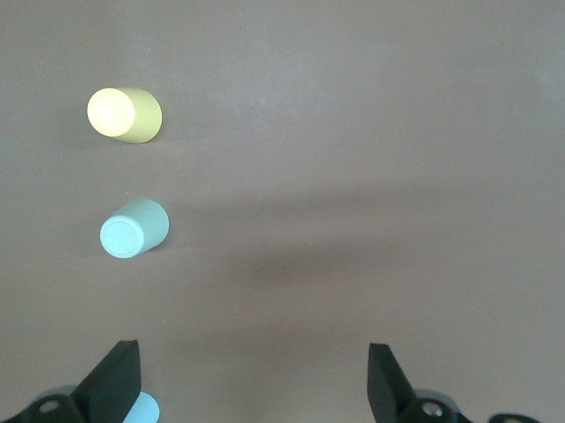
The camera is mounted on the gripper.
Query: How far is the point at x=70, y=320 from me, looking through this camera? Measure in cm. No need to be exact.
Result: I'd estimate 60 centimeters.
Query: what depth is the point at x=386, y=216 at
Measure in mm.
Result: It's 568 millimeters away.
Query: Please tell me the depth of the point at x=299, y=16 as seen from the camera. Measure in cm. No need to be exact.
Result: It's 52 centimeters away.
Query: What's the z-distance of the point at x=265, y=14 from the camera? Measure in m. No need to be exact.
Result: Close to 0.52 meters.
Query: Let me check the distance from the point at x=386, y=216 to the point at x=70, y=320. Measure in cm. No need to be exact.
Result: They're about 51 centimeters apart.
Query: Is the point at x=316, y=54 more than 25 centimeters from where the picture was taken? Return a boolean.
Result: True
